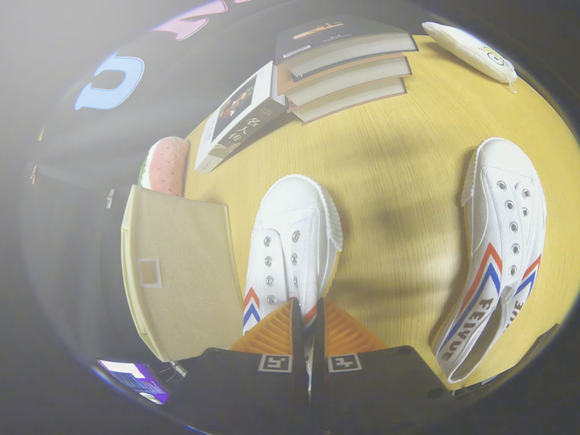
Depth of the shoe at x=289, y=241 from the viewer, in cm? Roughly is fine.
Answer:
15 cm
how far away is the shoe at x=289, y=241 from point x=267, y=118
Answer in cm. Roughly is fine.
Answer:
23 cm
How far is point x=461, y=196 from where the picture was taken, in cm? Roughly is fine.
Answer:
12 cm
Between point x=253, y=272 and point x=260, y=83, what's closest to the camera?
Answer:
point x=253, y=272
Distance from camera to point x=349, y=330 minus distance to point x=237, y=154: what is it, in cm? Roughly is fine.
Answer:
-29 cm
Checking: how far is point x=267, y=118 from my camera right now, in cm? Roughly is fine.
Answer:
27 cm
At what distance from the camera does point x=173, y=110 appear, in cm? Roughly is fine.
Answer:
52 cm
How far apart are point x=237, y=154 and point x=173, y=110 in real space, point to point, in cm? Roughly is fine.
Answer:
47 cm
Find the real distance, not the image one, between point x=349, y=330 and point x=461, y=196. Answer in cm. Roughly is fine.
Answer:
15 cm
